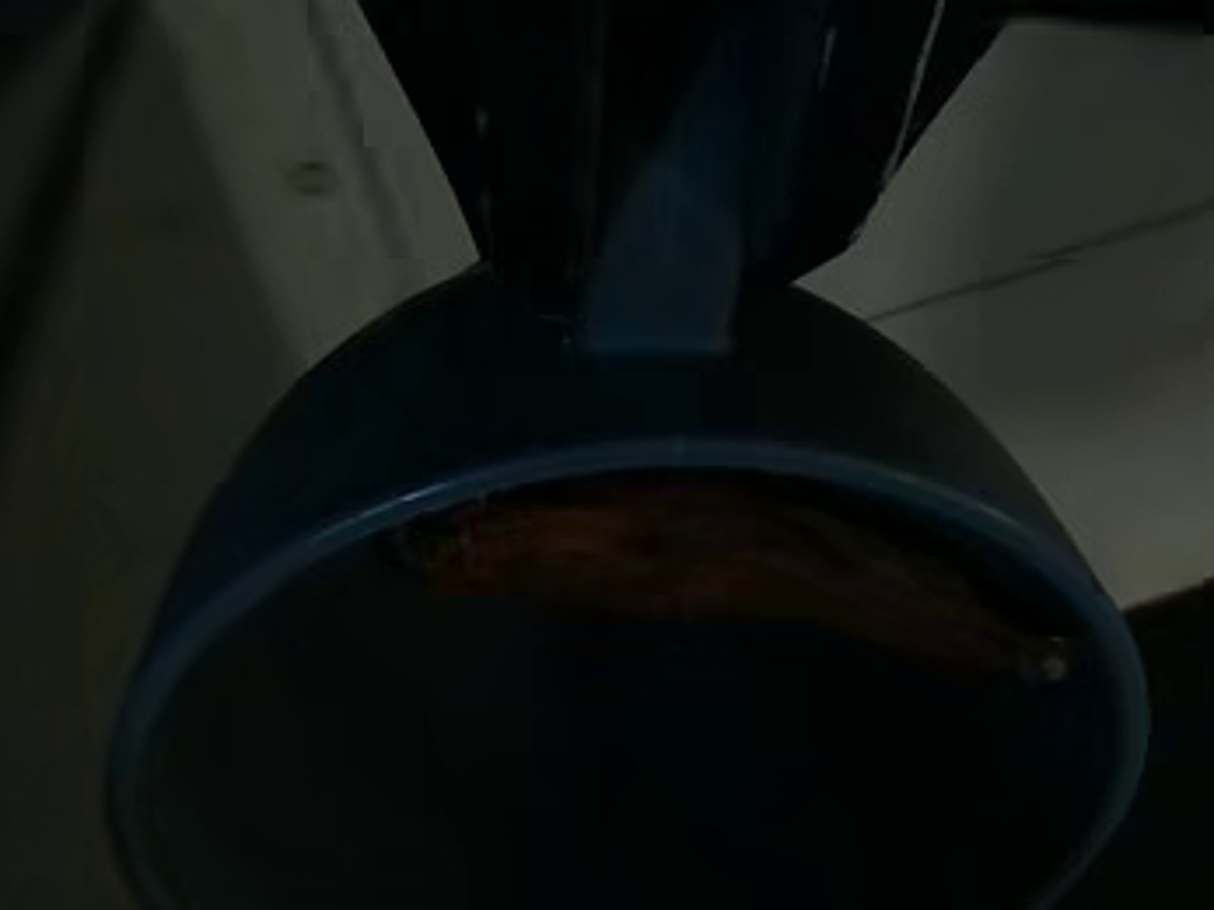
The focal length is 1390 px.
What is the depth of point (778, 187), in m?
0.083
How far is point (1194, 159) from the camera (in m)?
0.852
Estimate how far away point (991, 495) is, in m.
0.093
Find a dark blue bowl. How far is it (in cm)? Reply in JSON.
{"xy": [620, 708], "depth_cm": 16.8}
